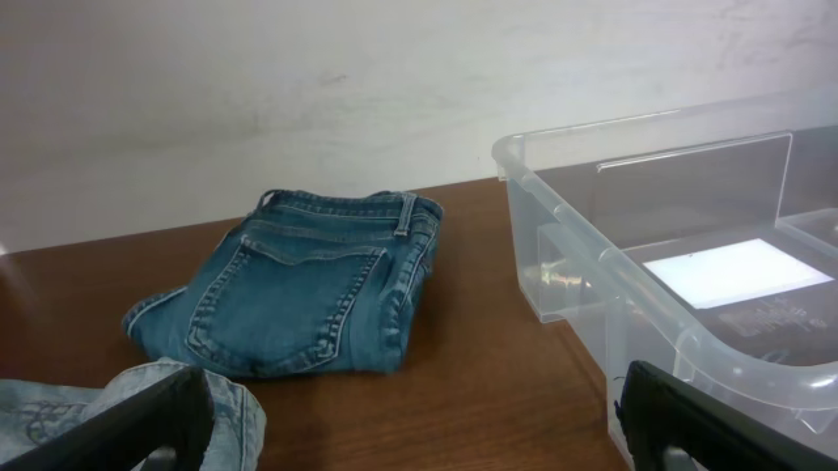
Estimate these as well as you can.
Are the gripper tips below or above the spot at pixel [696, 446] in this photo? above
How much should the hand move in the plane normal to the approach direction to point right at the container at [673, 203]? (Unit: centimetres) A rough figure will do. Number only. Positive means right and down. [24, 8]
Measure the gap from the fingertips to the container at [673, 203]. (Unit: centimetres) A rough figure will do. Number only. 40
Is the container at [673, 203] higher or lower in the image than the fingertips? higher
